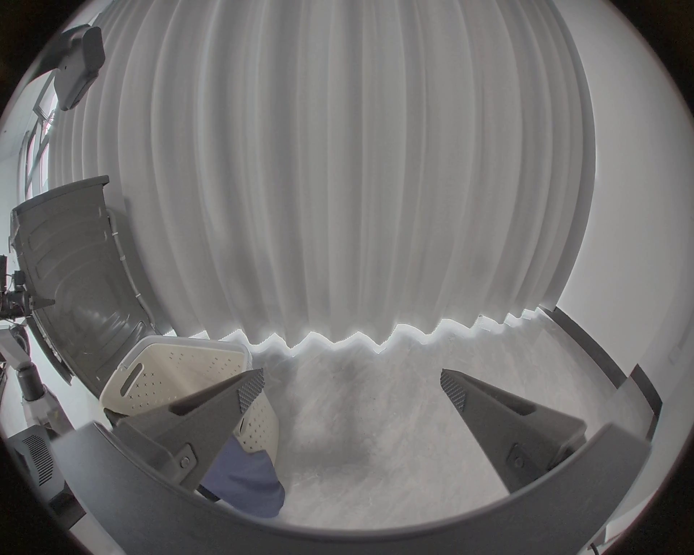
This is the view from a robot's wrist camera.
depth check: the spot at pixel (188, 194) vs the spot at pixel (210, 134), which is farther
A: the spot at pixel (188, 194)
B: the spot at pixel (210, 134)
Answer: A: the spot at pixel (188, 194)
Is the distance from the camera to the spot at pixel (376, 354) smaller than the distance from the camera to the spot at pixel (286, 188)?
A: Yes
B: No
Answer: B: No
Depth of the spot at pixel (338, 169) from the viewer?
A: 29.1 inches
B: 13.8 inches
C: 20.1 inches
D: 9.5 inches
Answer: C: 20.1 inches
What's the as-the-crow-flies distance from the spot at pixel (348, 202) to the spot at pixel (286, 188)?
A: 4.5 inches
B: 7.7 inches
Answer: B: 7.7 inches
